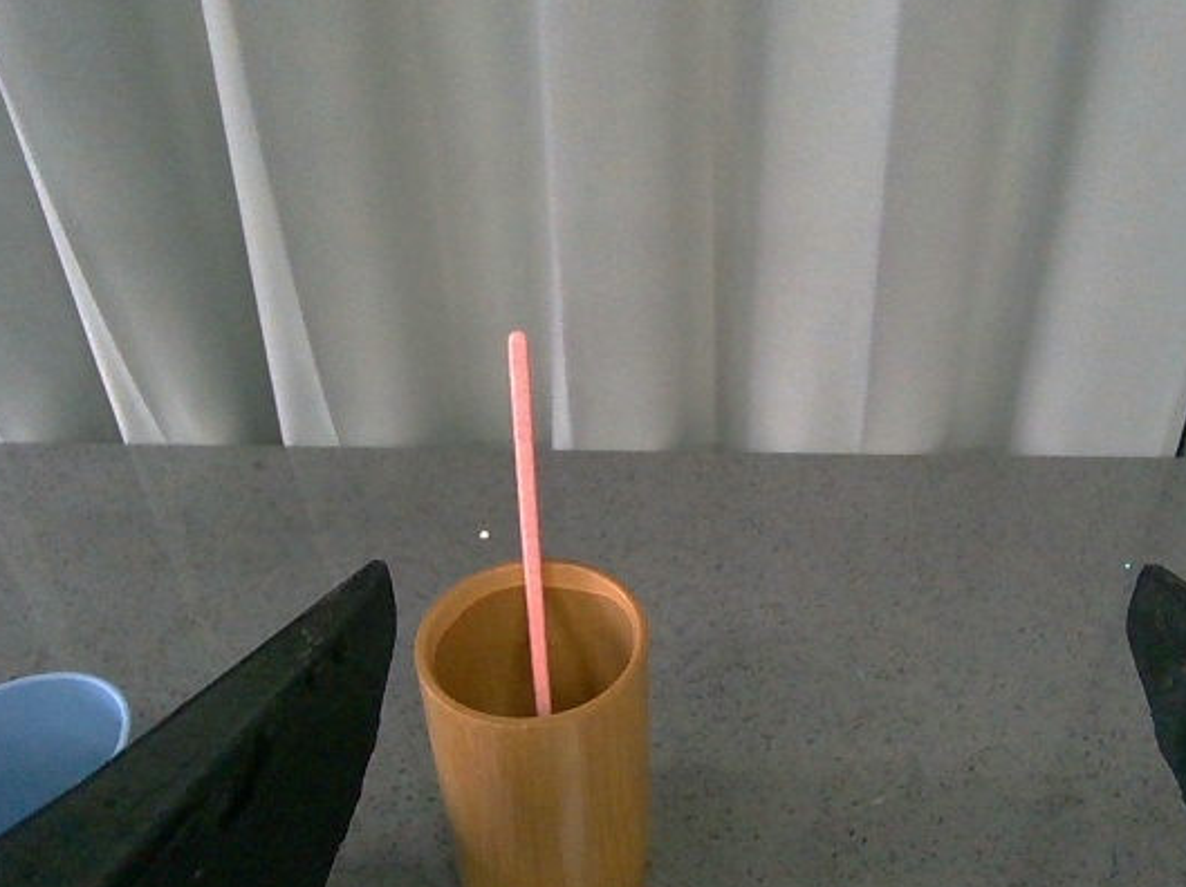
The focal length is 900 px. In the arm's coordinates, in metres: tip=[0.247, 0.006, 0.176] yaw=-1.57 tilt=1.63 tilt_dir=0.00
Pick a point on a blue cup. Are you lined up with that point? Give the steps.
Blue cup: at (30, 735)
Spot straight below the gripper: below the picture
Error right in the picture ≈ -0.247 m
Error up in the picture ≈ 0.153 m
Picture right, in the arm's axes = (cos(yaw), sin(yaw)) = (cos(-1.57), sin(-1.57)) = (0.001, -1.000)
Picture up, in the arm's axes = (-sin(yaw), cos(yaw)) = (1.000, 0.001)
Move = error right · picture right + error up · picture up = -0.247 · (0.001, -1.000) + 0.153 · (1.000, 0.001) = (0.153, 0.247) m
Goal = tip + move = (0.247, 0.006) + (0.153, 0.247) = (0.400, 0.253) m
Distance to move = √(0.153² + 0.247²) = 0.291 m
Lined up (within 0.02 m)? 0.291 ≥ 0.02, so no
